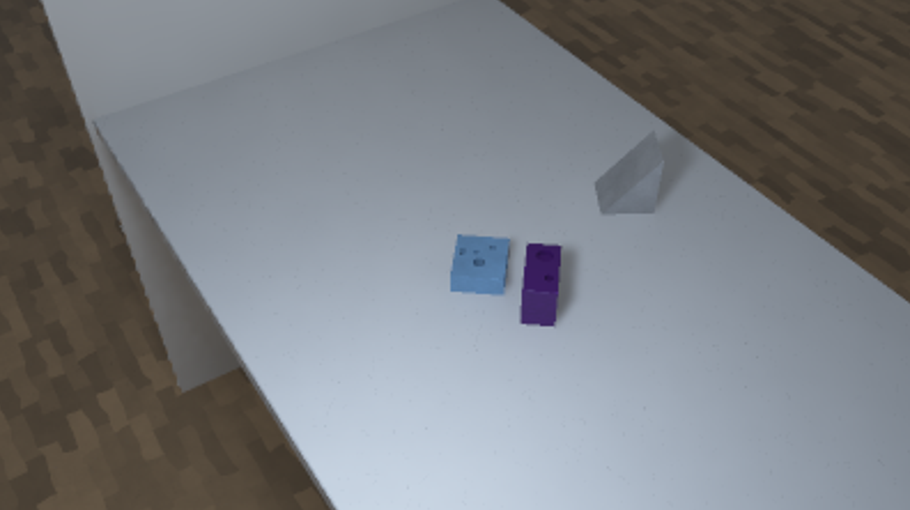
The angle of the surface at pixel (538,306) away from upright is 0 deg.
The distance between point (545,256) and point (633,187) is 18.2 cm.
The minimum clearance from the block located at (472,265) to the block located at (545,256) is 2.3 cm.
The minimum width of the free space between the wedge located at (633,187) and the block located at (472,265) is 14.7 cm.
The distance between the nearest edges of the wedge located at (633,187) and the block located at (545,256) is 13.9 cm.
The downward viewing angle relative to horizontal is 43 deg.
